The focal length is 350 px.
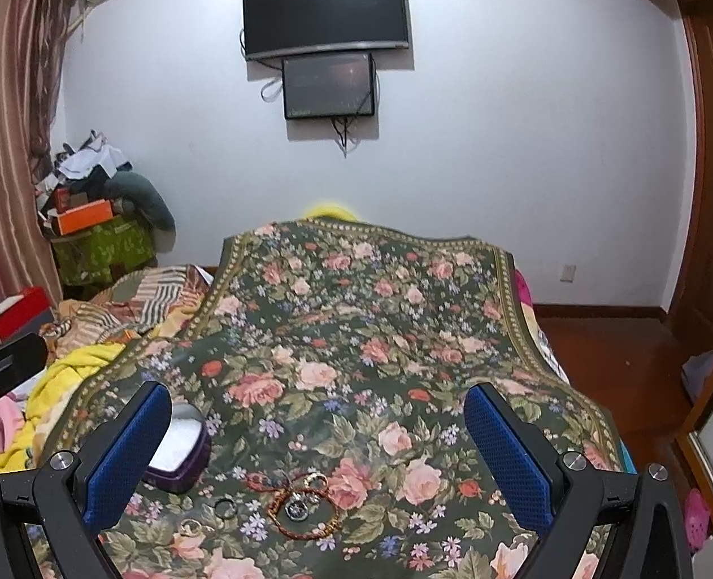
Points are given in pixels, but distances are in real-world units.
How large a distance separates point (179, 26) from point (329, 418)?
1947 mm

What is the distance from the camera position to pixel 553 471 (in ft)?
0.219

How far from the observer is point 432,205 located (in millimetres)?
1570

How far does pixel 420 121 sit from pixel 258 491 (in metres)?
1.512

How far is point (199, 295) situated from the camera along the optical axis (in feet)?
3.521

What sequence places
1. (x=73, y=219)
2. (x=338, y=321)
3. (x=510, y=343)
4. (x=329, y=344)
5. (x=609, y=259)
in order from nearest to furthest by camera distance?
(x=329, y=344)
(x=338, y=321)
(x=510, y=343)
(x=73, y=219)
(x=609, y=259)

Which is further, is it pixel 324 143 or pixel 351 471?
pixel 324 143

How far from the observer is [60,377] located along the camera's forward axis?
43.5 cm

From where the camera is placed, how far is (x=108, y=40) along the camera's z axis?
49.53 inches

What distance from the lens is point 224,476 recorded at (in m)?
0.295

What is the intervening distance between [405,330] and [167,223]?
60.64 inches

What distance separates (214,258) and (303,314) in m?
1.301

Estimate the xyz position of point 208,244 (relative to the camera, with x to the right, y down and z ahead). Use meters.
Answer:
(-0.793, -0.247, 1.757)

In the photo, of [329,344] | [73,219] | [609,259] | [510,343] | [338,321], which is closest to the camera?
[329,344]

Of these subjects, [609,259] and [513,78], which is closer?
[513,78]

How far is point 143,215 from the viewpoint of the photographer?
62.00 inches

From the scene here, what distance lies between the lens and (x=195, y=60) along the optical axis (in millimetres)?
1336

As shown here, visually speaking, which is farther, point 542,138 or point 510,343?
point 542,138

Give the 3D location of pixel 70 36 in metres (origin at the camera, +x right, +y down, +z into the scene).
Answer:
(-1.780, -1.682, 1.209)

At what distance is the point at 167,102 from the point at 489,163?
1.630 m

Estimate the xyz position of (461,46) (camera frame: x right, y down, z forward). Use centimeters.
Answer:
(50.7, -107.2, 123.5)

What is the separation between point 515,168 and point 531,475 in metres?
1.659

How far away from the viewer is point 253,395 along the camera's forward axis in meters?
0.373
